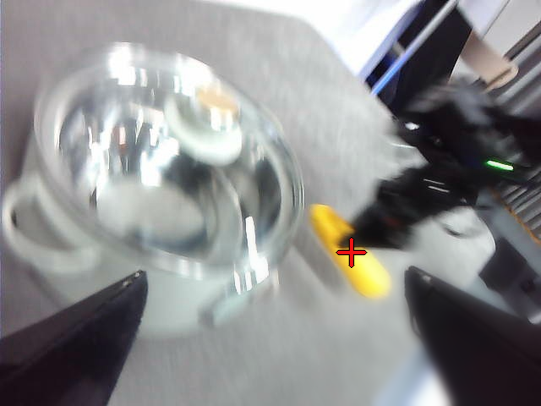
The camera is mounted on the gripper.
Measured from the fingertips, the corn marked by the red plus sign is 356 mm away.
